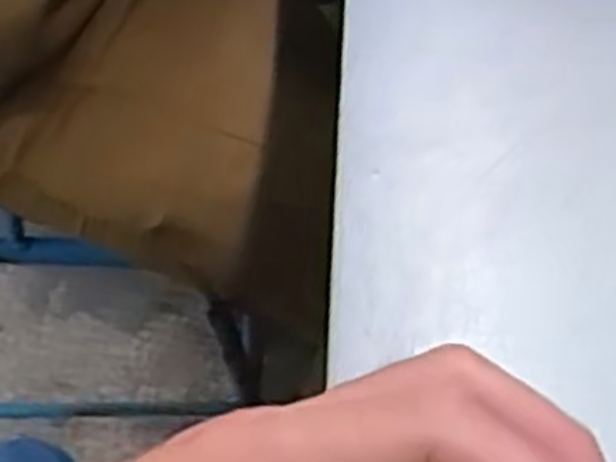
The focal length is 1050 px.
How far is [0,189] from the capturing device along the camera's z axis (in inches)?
25.82

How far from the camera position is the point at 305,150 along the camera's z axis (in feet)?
1.959

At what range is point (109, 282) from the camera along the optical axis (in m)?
1.198

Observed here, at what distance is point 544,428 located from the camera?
0.249 metres

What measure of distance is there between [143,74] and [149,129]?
3.4 cm

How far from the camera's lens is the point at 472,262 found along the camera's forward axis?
386 millimetres

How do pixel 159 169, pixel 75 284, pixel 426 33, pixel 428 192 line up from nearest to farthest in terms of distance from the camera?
pixel 428 192
pixel 426 33
pixel 159 169
pixel 75 284

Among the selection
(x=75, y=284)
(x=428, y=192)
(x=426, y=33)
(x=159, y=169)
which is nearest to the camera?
(x=428, y=192)

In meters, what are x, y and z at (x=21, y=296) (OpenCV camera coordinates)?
(-0.323, 0.074, 1.218)

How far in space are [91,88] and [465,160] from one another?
0.939 feet

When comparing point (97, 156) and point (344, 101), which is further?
point (97, 156)

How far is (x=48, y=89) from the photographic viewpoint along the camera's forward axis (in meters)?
0.607

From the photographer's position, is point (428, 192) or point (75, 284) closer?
point (428, 192)

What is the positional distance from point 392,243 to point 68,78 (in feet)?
0.952

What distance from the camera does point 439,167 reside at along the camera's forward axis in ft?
1.324

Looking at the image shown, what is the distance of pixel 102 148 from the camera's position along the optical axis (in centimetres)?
61.6

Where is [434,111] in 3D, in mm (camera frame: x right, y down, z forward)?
(51, -48, 417)

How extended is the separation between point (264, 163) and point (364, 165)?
20.3 cm

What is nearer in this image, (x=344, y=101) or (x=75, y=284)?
(x=344, y=101)

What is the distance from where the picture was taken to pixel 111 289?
1202 mm

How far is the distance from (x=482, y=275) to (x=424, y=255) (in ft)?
0.074

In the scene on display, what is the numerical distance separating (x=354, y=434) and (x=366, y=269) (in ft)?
0.507

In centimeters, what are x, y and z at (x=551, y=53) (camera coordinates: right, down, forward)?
(10.1, -7.4, 43.0)
